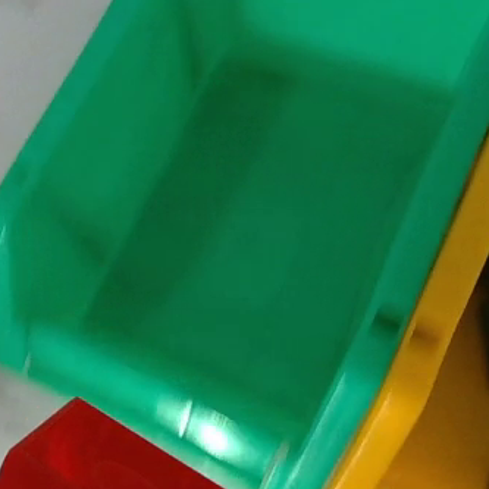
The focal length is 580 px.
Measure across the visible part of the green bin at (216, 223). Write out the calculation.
Actual size ≈ 11.8 cm
Edges: (66, 78), (440, 240)
Size in the image = √((440 − 66)² + (240 − 78)²) = 408 px
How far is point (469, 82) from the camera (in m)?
0.16
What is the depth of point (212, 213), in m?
0.24
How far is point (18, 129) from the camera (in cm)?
27.1
